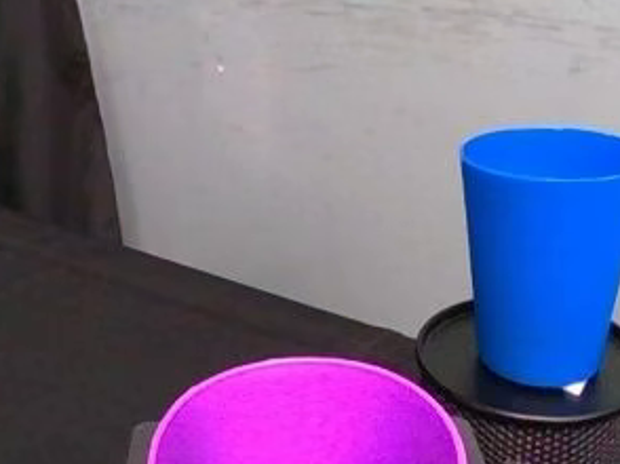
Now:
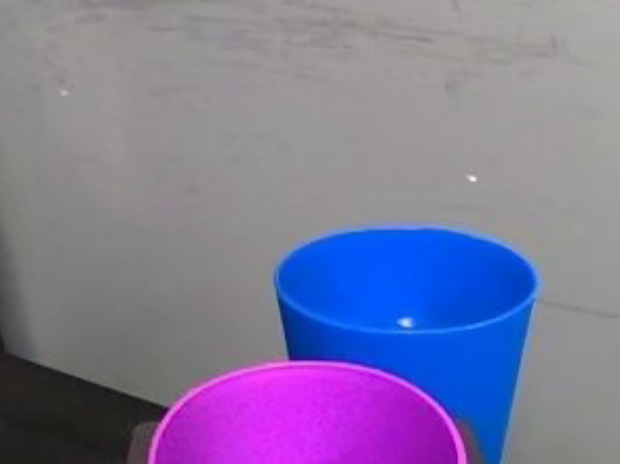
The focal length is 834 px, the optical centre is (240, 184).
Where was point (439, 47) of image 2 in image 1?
[567, 34]
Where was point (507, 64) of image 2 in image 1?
out of view
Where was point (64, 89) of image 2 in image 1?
[221, 65]
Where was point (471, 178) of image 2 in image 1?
hidden
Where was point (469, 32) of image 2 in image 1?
[595, 22]
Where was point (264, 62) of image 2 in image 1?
[407, 44]
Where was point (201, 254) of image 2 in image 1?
[333, 216]
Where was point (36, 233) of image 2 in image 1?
[182, 194]
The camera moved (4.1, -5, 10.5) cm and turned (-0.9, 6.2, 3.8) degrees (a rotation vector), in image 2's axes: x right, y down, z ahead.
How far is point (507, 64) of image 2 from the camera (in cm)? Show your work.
Match in image 1: out of view, so can't triangulate
Estimated depth ≈ 55.4 cm
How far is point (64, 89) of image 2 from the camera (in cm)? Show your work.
Match in image 1: (221, 65)
Lens distortion: small
Without the rotation = (221, 65) rotated by (0.9, -6.2, -3.8) degrees = (122, 55)
Disparity in x = 122 − 64 = 58 px
Pixels from centre = 122 − 240 = -118 px
Depth = (focal length × move right − pixels from centre × move ahead) / disparity = (834 × 4.1 − (-118) × 10.5) / 58 = (3419.4 − (-1239)) / 58 = 4658.4 / 58 = 80.3 cm
